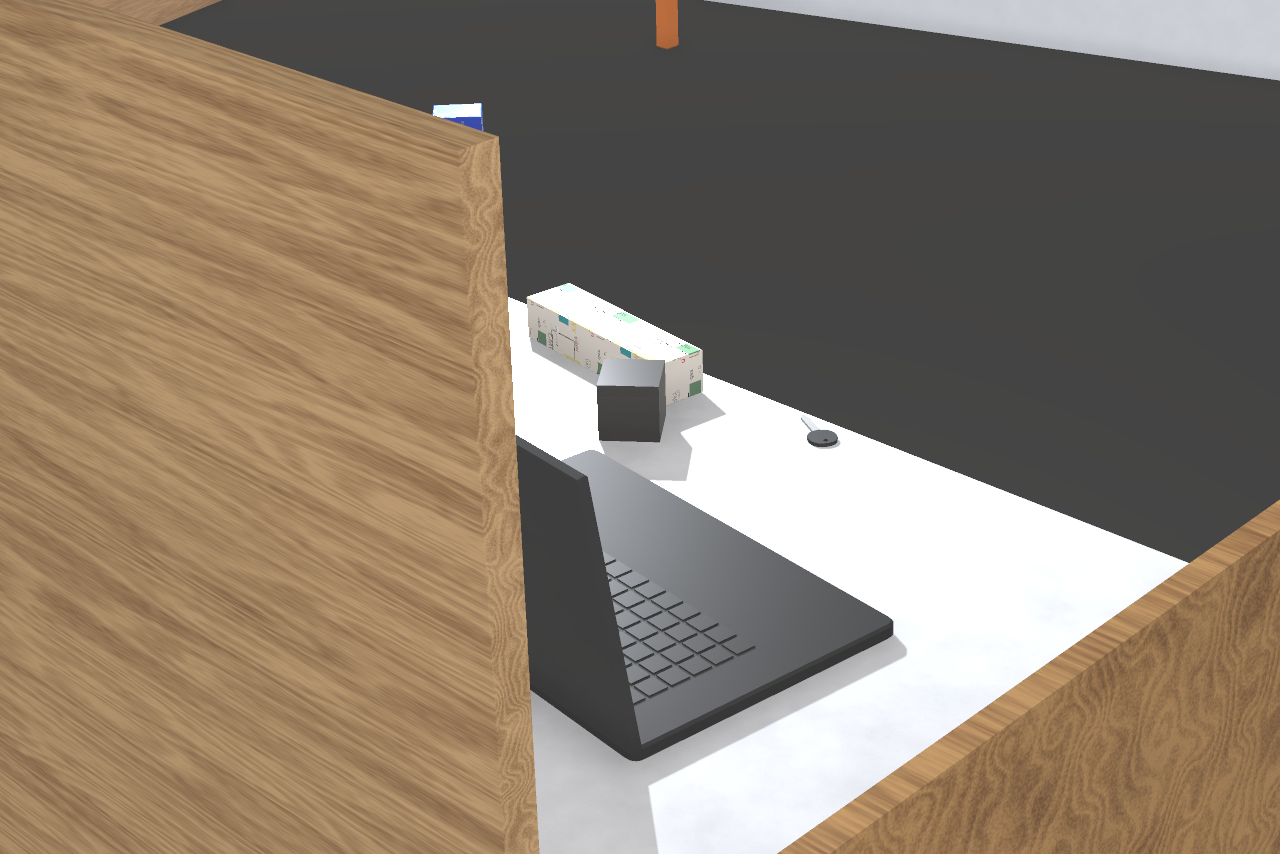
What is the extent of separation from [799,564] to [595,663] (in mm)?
284

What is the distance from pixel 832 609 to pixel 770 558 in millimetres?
81

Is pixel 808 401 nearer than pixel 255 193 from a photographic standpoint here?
No

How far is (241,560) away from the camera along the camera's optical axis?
1.020m

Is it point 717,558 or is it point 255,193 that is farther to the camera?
point 717,558

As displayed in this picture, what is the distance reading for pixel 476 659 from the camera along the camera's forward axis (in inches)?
35.86

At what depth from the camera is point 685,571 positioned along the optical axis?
1.594 metres

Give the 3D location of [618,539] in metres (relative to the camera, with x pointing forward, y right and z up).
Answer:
(1.637, -0.016, -0.083)

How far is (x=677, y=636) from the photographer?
1.516 meters

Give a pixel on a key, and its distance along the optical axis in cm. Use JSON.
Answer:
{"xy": [818, 434], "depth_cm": 179.7}

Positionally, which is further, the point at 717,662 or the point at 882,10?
the point at 882,10

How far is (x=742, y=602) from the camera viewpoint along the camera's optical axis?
155.5 cm

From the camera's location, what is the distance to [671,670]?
4.853 feet

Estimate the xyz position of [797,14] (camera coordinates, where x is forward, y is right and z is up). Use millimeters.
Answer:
(5387, 381, 998)

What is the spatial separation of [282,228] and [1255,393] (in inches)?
111.81

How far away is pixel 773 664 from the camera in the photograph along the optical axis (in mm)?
1484

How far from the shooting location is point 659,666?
58.41 inches

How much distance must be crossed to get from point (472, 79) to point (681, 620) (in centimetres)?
361.2
